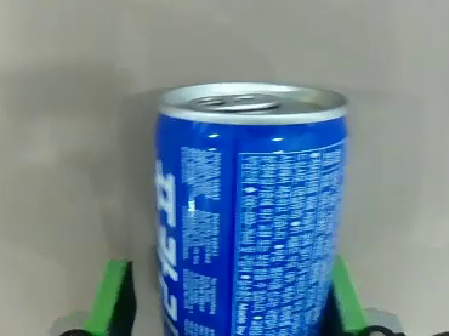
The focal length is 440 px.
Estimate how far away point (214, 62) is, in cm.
13.7
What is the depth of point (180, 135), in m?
0.101
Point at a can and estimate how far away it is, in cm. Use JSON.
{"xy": [253, 256], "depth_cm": 10.2}
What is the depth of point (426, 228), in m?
0.150
